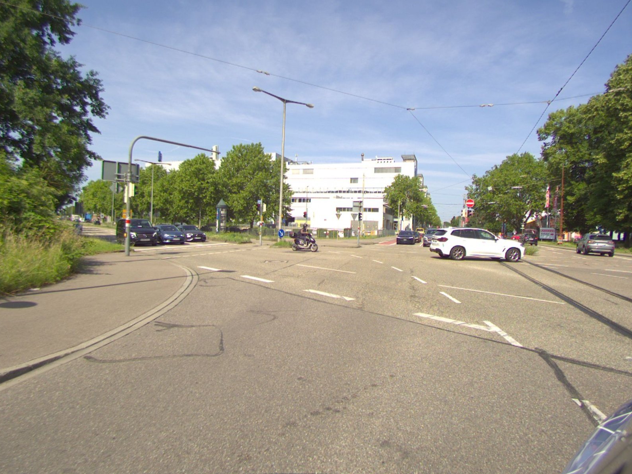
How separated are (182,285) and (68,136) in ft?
74.4

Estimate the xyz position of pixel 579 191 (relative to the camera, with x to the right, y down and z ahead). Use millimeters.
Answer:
(39961, -6638, 62023)

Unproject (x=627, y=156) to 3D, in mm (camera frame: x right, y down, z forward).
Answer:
(32775, -8156, 43343)

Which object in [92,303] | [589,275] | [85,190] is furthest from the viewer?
[85,190]

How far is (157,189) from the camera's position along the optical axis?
7384 cm

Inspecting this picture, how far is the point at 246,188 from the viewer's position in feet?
213

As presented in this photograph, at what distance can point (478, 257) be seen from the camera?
72.4ft

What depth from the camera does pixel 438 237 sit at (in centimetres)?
2092

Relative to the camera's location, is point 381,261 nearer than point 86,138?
Yes

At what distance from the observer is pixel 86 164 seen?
1099 inches

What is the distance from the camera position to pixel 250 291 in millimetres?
8841

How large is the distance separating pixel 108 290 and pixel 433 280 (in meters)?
8.53

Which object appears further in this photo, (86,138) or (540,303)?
(86,138)

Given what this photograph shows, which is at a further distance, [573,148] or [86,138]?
[573,148]

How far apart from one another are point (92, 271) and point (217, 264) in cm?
452

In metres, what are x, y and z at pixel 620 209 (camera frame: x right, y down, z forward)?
(32.99, -2.86, 44.71)

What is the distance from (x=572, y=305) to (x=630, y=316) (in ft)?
3.62

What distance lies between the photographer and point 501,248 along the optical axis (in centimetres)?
2058

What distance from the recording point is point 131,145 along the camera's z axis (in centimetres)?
1708

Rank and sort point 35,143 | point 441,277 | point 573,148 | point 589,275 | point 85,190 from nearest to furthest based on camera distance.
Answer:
1. point 441,277
2. point 589,275
3. point 35,143
4. point 85,190
5. point 573,148

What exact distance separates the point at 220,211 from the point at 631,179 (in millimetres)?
49295

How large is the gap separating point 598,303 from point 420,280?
4.08 meters

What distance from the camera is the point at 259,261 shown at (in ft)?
52.8
